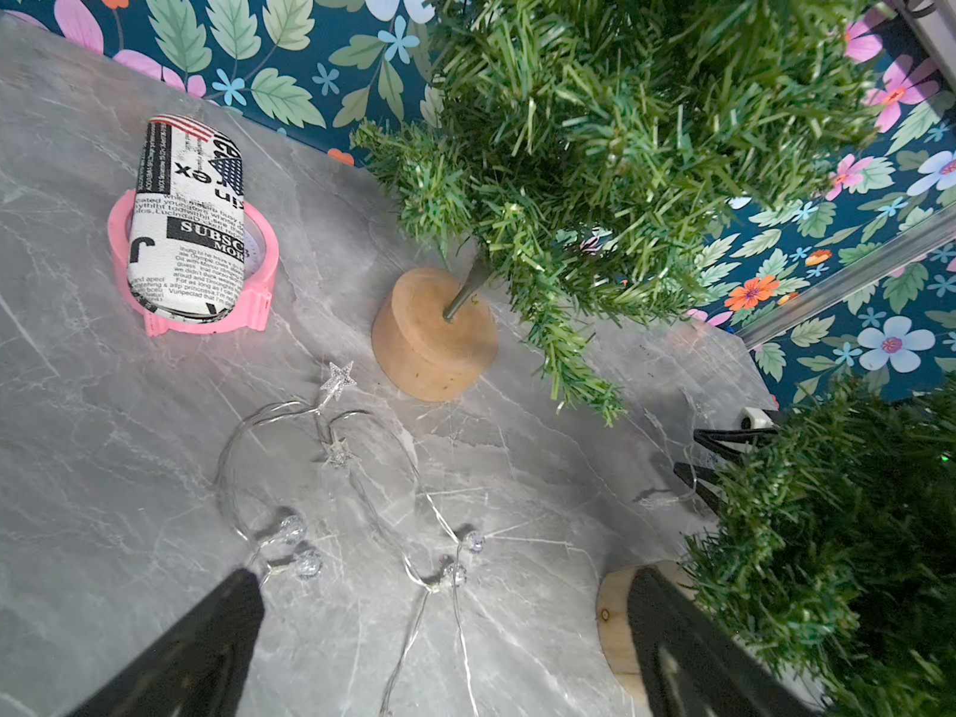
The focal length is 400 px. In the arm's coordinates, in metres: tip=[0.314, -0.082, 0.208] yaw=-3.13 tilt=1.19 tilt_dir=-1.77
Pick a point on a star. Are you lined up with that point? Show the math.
Star: pixel (338, 382)
Spot straight below the gripper: (291, 653)
Error right in the image ~ -0.006 m, after correcting for the viewing angle (in raw pixels, the point is right of the landing spot)
Error up in the image ~ 0.171 m
Image right, in the arm's axes = (cos(yaw), sin(yaw)) = (cos(-3.13), sin(-3.13)) = (-1.000, -0.012)
Image up, in the arm's axes = (-sin(yaw), cos(yaw)) = (0.012, -1.000)
Move = error right * image right + error up * image up = -0.006 * (-1.000, -0.012) + 0.171 * (0.012, -1.000) = (0.008, -0.171) m
Goal = tip + move = (0.314, -0.082) + (0.008, -0.171) = (0.322, -0.253) m
Length of the move = sqrt(0.008**2 + (-0.171)**2) = 0.171 m
Lined up (within 0.02 m)? 0.171 >= 0.02, so no
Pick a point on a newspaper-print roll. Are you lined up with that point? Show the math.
Newspaper-print roll: pixel (187, 230)
Spot straight below the gripper: (291, 653)
Error right in the image ~ -0.123 m
Error up in the image ~ 0.189 m
Image right, in the arm's axes = (cos(yaw), sin(yaw)) = (cos(-3.13), sin(-3.13)) = (-1.000, -0.012)
Image up, in the arm's axes = (-sin(yaw), cos(yaw)) = (0.012, -1.000)
Move = error right * image right + error up * image up = -0.123 * (-1.000, -0.012) + 0.189 * (0.012, -1.000) = (0.125, -0.188) m
Goal = tip + move = (0.314, -0.082) + (0.125, -0.188) = (0.439, -0.270) m
Length of the move = sqrt(0.125**2 + (-0.188)**2) = 0.226 m
Lined up (within 0.02 m)? 0.226 >= 0.02, so no
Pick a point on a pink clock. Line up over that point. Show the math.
Pink clock: pixel (263, 255)
Spot straight below the gripper: (291, 653)
Error right in the image ~ -0.086 m
Error up in the image ~ 0.233 m
Image right, in the arm's axes = (cos(yaw), sin(yaw)) = (cos(-3.13), sin(-3.13)) = (-1.000, -0.012)
Image up, in the arm's axes = (-sin(yaw), cos(yaw)) = (0.012, -1.000)
Move = error right * image right + error up * image up = -0.086 * (-1.000, -0.012) + 0.233 * (0.012, -1.000) = (0.089, -0.232) m
Goal = tip + move = (0.314, -0.082) + (0.089, -0.232) = (0.403, -0.314) m
Length of the move = sqrt(0.089**2 + (-0.232)**2) = 0.248 m
Lined up before the move (within 0.02 m)? 0.248 >= 0.02, so no
